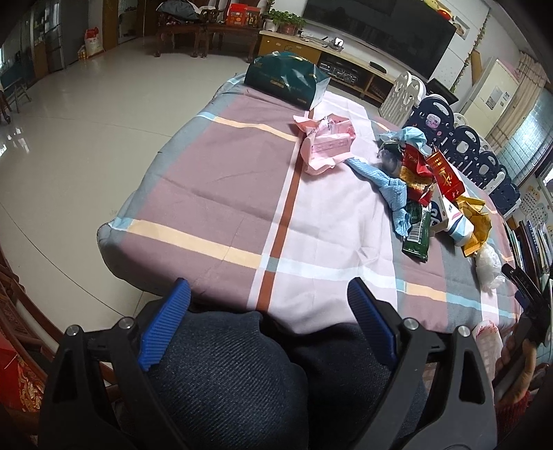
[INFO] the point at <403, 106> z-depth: 1.254 metres
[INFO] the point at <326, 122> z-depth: 0.259 metres
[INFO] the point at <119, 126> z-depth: 0.953 metres
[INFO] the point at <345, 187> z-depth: 0.270 metres
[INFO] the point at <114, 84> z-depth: 1.245 metres
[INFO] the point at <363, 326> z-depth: 0.085 metres
